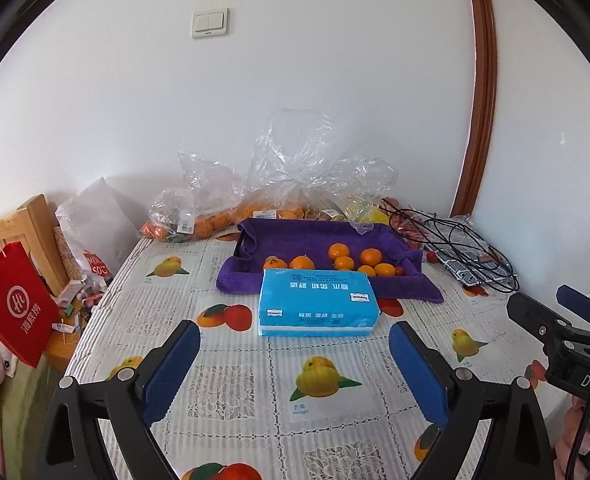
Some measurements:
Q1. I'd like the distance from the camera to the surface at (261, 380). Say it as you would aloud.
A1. Twenty-five centimetres

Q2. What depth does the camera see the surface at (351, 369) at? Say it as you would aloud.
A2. Twenty-seven centimetres

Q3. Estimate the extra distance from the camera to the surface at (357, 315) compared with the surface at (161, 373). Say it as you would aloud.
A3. Twenty-two centimetres

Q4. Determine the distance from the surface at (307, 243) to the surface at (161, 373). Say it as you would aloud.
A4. Forty-seven centimetres

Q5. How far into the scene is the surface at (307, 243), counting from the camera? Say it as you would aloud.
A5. Fifty-three centimetres

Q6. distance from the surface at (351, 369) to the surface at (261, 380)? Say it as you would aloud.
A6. Eleven centimetres

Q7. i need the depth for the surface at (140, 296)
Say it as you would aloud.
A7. Thirty-five centimetres

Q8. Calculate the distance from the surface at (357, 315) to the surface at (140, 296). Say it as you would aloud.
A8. Thirty-five centimetres

